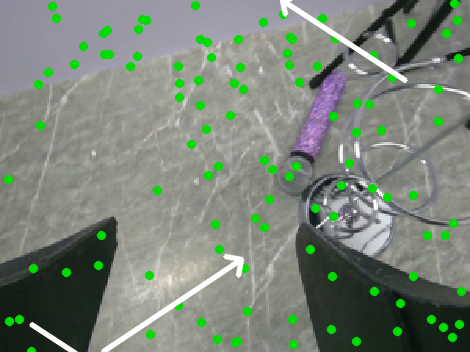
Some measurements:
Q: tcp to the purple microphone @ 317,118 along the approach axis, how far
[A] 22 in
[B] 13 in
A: [B]
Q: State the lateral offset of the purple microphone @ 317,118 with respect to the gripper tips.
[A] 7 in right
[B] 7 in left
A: [A]
